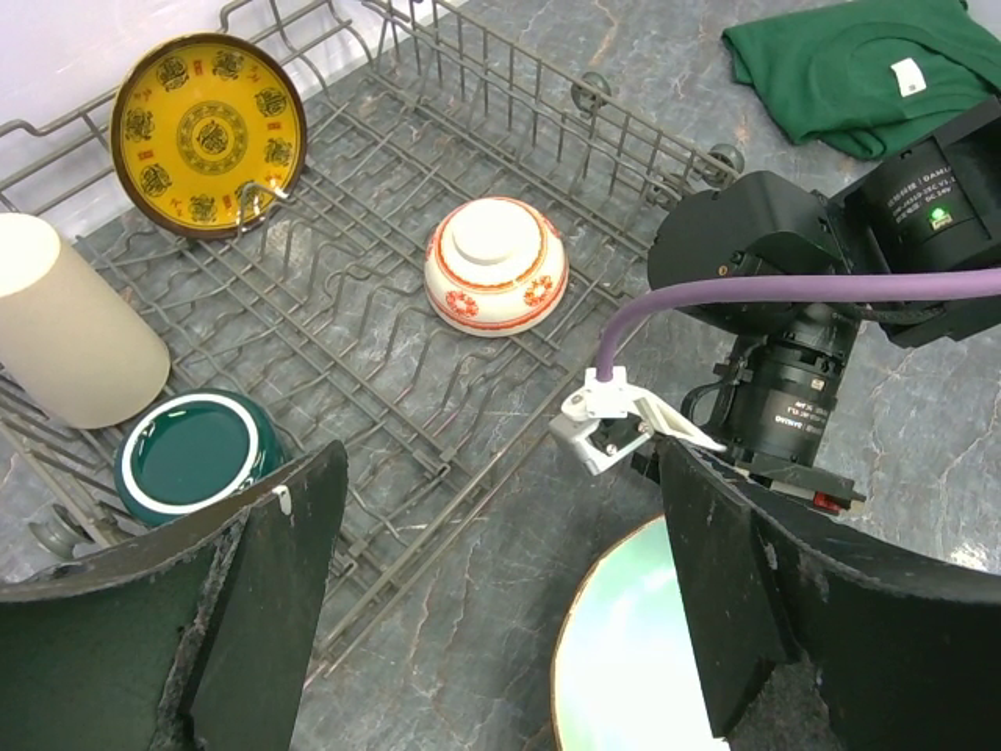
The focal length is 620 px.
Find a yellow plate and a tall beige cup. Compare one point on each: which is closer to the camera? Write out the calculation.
Yellow plate: pixel (207, 118), depth ≈ 45.4 cm
Tall beige cup: pixel (78, 348), depth ≈ 36.2 cm
Comparison: 36.2 < 45.4
Closer to the camera: tall beige cup
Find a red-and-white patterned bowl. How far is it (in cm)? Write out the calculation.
Pixel: (495, 269)
Edge pixels: (426, 266), (568, 266)
Size in pixels = 568 − 426 = 142 px
Actual size ≈ 10.6 cm
Depth = focal length × actual size / size in pixels = 620 × 10.6 / 142 = 46.3 cm
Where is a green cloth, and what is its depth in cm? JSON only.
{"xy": [818, 63], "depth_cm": 59.5}
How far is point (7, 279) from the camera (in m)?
0.320
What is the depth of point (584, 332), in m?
0.478
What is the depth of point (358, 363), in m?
0.462
